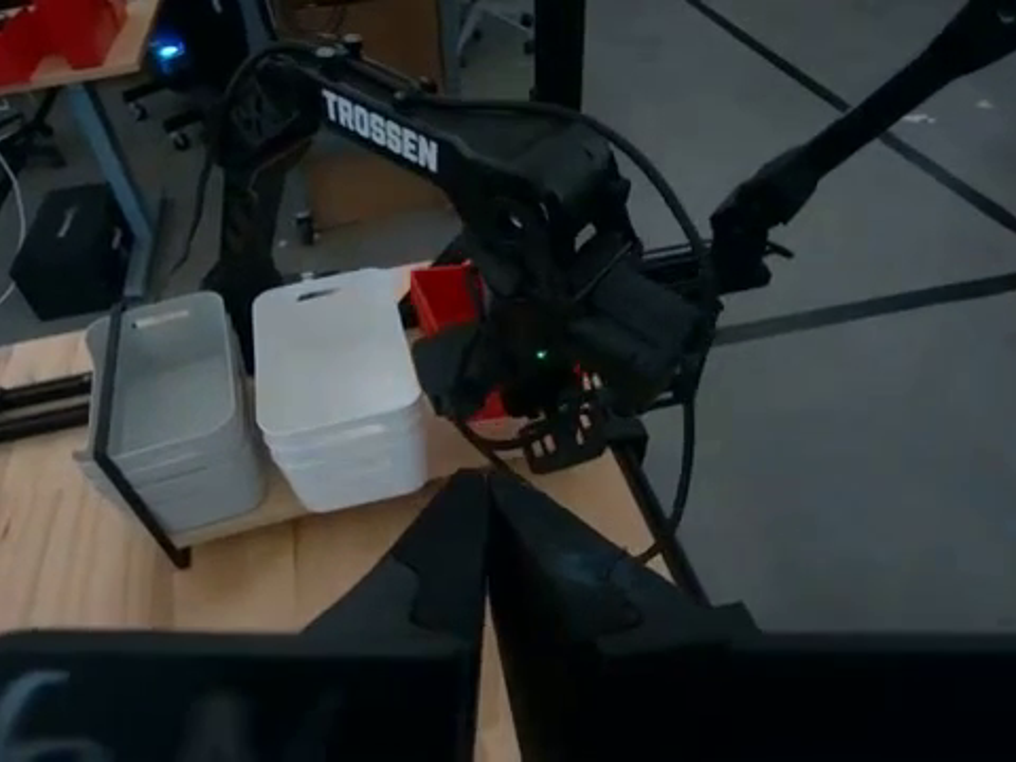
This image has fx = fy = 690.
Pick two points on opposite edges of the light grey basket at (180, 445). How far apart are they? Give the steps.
True span ≈ 23.0 cm
Edge pixels: (153, 306), (199, 526)
Span in the image = √((199 - 153)² + (526 - 306)²) = 225 px
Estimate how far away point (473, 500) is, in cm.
9.3
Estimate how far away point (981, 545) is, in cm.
145.5
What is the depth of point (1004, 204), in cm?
227.4
